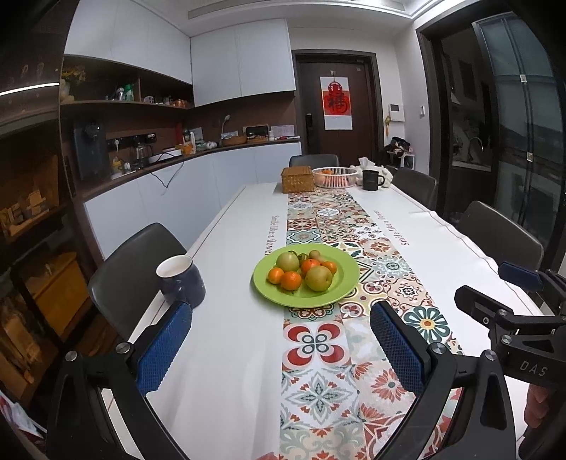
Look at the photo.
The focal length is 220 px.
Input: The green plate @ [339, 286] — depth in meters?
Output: 0.40 m.
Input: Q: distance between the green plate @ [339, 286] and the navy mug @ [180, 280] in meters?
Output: 0.29 m.
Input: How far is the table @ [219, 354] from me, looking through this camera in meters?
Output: 0.29 m.
